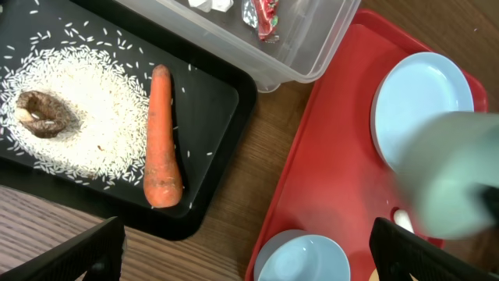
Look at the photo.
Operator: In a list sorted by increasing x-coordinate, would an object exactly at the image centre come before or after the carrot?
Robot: after
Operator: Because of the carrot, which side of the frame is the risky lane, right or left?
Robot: left
